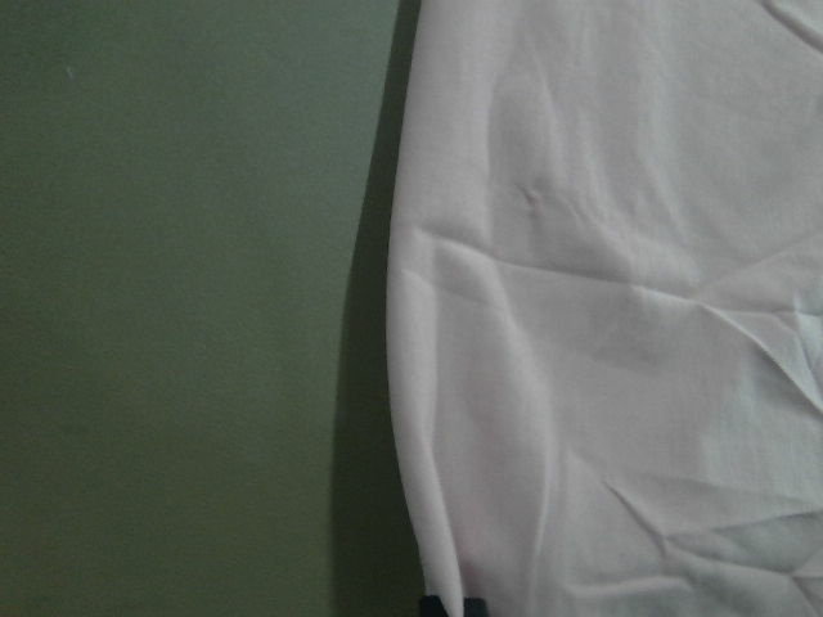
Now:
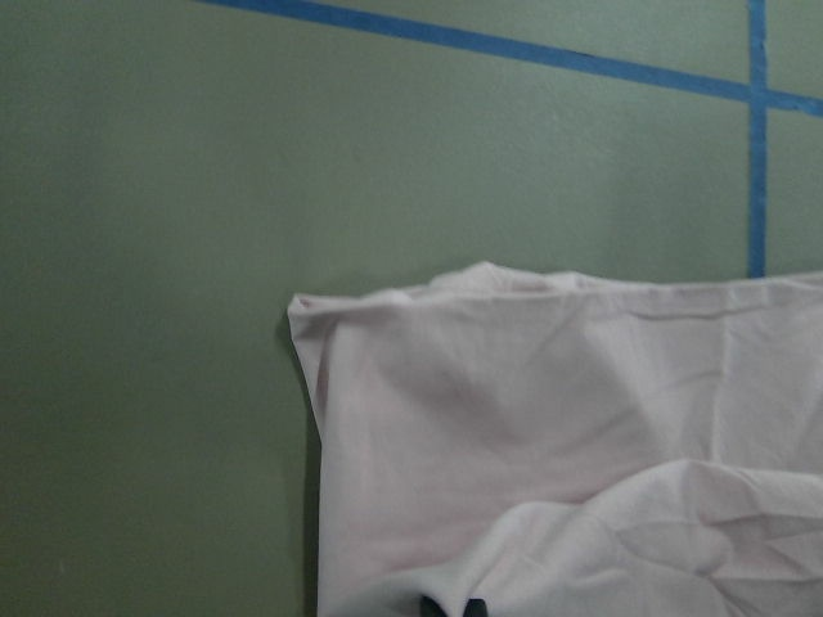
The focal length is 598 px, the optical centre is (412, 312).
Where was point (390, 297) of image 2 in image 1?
out of view
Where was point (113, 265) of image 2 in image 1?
out of view
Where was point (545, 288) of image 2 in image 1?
out of view
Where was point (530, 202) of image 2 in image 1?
out of view
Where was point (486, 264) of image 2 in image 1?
out of view
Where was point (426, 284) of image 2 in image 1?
out of view
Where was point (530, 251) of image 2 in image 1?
out of view
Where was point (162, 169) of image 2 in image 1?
out of view
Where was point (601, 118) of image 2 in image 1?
out of view
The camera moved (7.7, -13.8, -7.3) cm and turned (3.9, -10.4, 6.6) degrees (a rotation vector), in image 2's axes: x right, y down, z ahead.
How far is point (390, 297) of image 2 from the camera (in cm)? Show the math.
Same point in image 1: out of view, so can't triangulate
Depth by eye ≈ 26.2 cm
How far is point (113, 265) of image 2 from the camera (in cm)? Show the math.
Same point in image 1: out of view, so can't triangulate
Depth by eye ≈ 25.2 cm
